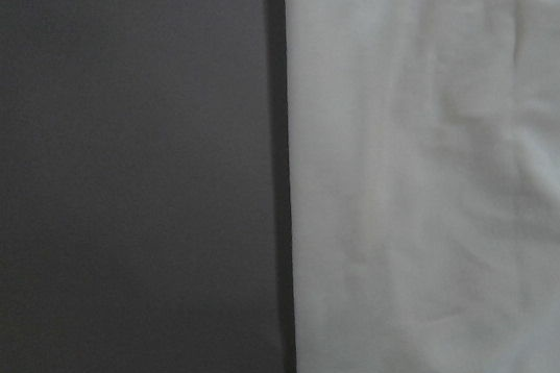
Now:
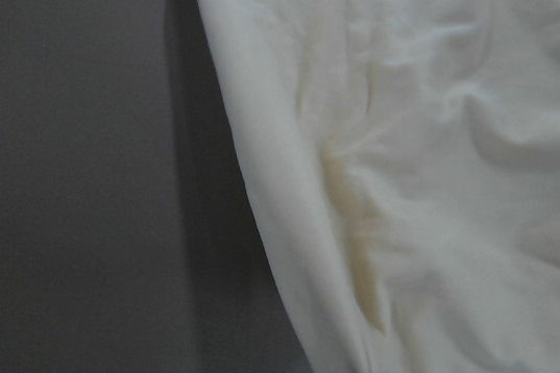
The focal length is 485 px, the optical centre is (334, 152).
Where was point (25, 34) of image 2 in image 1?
[90, 24]
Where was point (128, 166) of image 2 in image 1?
[209, 182]
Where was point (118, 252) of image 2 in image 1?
[197, 288]
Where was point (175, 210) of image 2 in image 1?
[264, 237]
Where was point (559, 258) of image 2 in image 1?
out of view
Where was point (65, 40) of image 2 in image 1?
[135, 30]
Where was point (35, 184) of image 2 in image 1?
[101, 204]
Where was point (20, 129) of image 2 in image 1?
[83, 137]
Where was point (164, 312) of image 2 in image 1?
[251, 362]
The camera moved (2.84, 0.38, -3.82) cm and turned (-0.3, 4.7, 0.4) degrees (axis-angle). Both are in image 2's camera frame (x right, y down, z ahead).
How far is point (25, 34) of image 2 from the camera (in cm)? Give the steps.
In image 1: (90, 24)
Lens distortion: small
Corrected for the turn = (90, 24) rotated by (0.3, -4.7, -0.4) degrees = (37, 17)
Shift in y = 17 - 34 = -17 px
Pixels from centre = 17 - 152 = -135 px
Depth = (focal length × move down - pixels from centre × move ahead) / shift = (485 × 0.38 - (-135) × (-3.82)) / (-17) = (184.3 - 515.7) / (-17) = -331.4 / (-17) = 19.5 cm
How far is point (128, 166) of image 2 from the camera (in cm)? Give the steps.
In image 1: (209, 182)
Lens distortion: small
Corrected for the turn = (209, 182) rotated by (0.3, -4.7, -0.4) degrees = (166, 181)
Shift in x = 166 - 128 = 38 px
Pixels from centre = 166 - 334 = -168 px
Depth = (focal length × move right - pixels from centre × move ahead) / shift = (485 × 2.84 - (-168) × (-3.82)) / 38 = (1377.4 - 641.76) / 38 = 735.64 / 38 = 19.4 cm
